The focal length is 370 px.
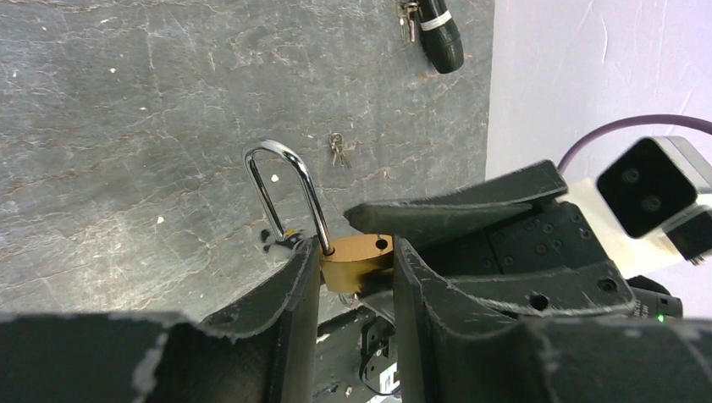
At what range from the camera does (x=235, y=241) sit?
29.4cm

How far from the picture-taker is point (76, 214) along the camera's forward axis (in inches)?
8.46

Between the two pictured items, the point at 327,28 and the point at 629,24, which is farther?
the point at 629,24

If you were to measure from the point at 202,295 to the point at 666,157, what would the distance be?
0.990 ft

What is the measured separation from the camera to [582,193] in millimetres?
209

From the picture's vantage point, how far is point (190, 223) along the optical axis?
0.873 feet

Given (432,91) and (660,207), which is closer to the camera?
(660,207)

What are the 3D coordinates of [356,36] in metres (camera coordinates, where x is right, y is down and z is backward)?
(0.000, -0.169, -0.376)

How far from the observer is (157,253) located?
250 millimetres

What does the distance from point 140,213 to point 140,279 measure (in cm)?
4.4

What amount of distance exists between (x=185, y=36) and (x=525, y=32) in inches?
23.58

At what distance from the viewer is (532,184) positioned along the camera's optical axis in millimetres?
195

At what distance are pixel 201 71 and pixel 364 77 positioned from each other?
181mm

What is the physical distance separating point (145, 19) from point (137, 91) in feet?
0.15

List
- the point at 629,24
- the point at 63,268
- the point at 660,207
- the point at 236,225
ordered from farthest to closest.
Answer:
1. the point at 629,24
2. the point at 236,225
3. the point at 63,268
4. the point at 660,207

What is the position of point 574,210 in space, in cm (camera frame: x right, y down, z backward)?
(11.7, 0.5, -19.3)

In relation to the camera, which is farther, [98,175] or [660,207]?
[98,175]

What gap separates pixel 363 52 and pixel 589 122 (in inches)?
16.93

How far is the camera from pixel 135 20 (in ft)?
0.75

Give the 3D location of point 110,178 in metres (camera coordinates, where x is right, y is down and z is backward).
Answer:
(-0.150, -0.014, -0.226)

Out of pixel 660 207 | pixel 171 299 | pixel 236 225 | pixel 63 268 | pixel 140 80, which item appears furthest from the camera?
pixel 236 225

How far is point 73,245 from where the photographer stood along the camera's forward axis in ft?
0.70

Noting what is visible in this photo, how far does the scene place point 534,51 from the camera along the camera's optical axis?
63.4cm
